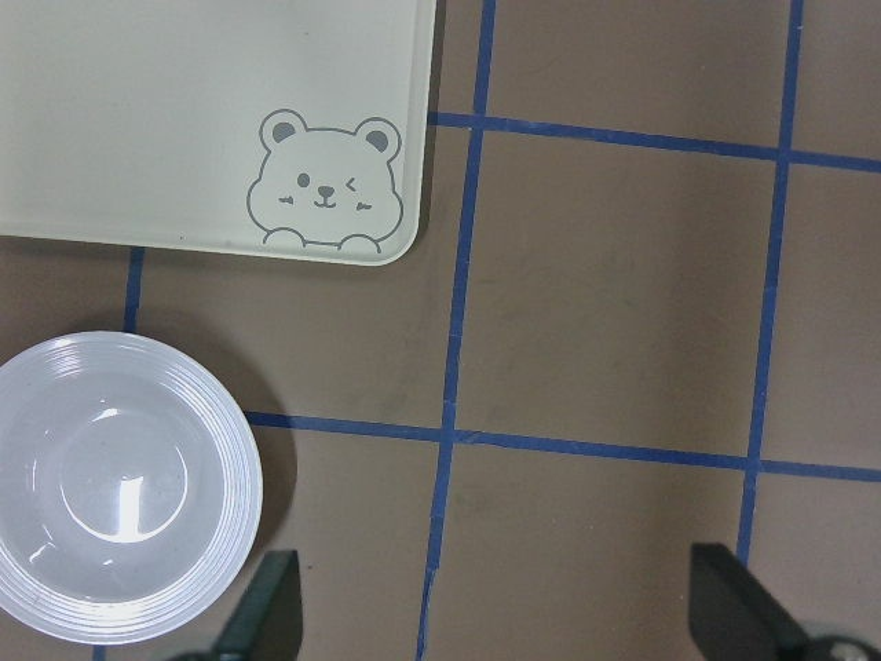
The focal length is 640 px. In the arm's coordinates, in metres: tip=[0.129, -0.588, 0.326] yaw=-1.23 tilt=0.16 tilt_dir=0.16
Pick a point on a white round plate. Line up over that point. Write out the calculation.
White round plate: pixel (132, 482)
Where the gripper would land: (449, 425)
Offset right in the picture: about -0.240 m
Offset up in the picture: about -0.036 m
Picture right, in the arm's axes = (cos(yaw), sin(yaw)) = (cos(-1.23), sin(-1.23)) = (0.334, -0.942)
Picture up, in the arm's axes = (-sin(yaw), cos(yaw)) = (0.942, 0.334)
Move = offset right * picture right + offset up * picture up = -0.240 * (0.334, -0.942) + (-0.036) * (0.942, 0.334) = (-0.114, 0.214) m
Goal = tip + move = (0.129, -0.588) + (-0.114, 0.214) = (0.015, -0.374) m
Distance to move = sqrt((-0.114)^2 + 0.214^2) = 0.242 m
Lined up before moving (within 0.02 m)? 0.242 >= 0.02, so no
